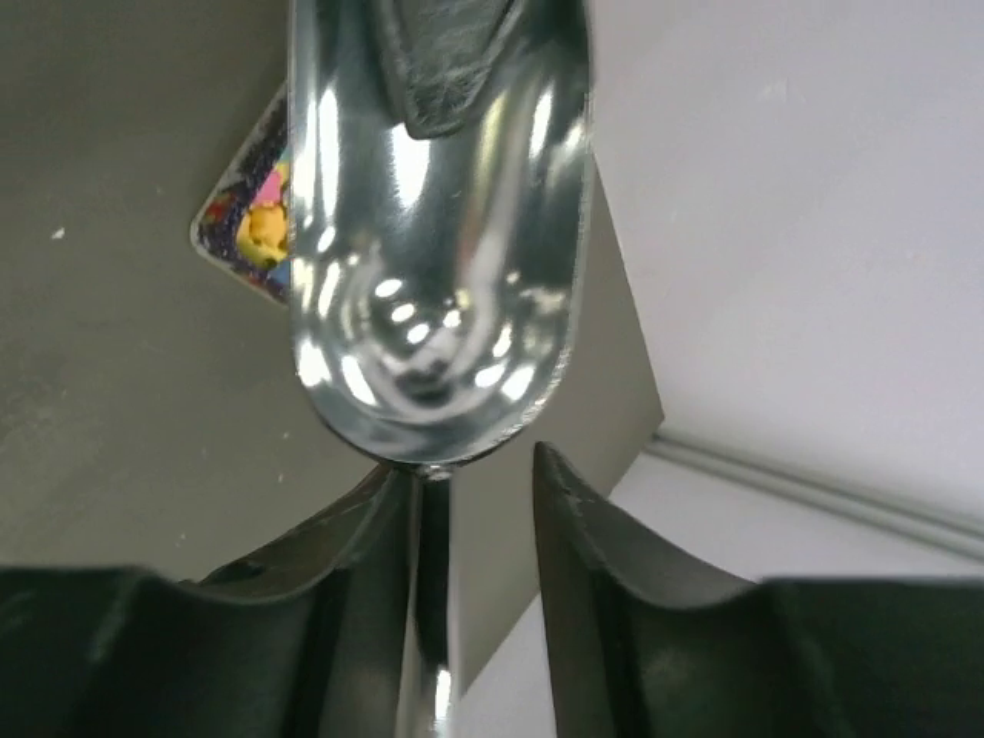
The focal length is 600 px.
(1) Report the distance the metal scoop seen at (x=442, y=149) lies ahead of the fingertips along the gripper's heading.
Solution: about 2.6 cm
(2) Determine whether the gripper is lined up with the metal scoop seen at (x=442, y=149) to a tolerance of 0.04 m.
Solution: no
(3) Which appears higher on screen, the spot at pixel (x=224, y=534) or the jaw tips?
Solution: the jaw tips
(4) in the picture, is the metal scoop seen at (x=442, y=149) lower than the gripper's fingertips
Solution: no
